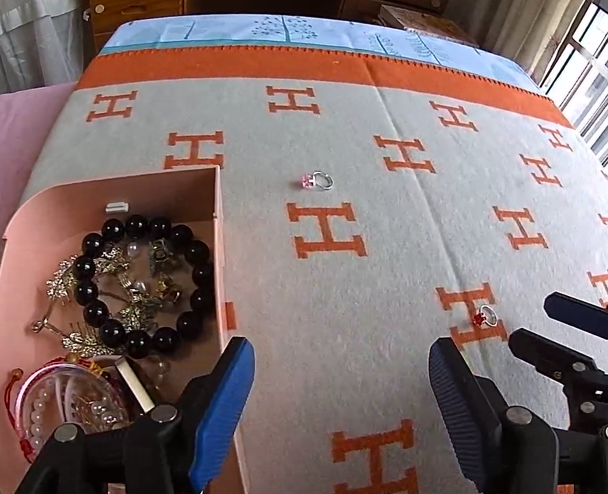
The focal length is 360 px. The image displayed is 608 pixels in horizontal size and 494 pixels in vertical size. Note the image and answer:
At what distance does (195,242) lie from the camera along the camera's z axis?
7.90 inches

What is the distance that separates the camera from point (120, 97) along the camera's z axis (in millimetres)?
290

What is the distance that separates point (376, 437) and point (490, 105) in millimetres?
398

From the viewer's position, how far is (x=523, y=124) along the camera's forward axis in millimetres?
366

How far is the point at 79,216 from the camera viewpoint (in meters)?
0.188

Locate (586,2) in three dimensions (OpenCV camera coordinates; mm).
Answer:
(737, -680, 546)

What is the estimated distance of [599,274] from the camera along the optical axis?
0.249 m

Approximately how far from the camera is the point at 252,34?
386 millimetres

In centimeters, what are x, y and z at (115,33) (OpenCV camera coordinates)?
(-26.7, -29.1, 37.3)

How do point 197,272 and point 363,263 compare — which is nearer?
point 197,272

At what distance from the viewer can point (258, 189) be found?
246 mm

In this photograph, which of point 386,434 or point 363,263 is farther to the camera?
point 363,263

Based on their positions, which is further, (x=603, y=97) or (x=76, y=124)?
(x=603, y=97)

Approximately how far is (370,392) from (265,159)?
0.179m

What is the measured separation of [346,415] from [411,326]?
67 mm

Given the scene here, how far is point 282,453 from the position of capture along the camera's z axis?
6.19 inches

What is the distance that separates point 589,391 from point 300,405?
147 millimetres

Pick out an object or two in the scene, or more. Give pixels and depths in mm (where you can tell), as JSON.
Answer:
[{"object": "blanket", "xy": [397, 223], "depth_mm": 245}, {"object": "pink tray", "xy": [200, 201], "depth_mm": 206}, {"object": "pearl-and-red-cord bracelet", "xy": [68, 401]}, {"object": "pink stone", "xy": [318, 180], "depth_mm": 258}, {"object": "red stone", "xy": [485, 316], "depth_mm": 206}, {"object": "black bead bracelet", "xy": [143, 280]}]
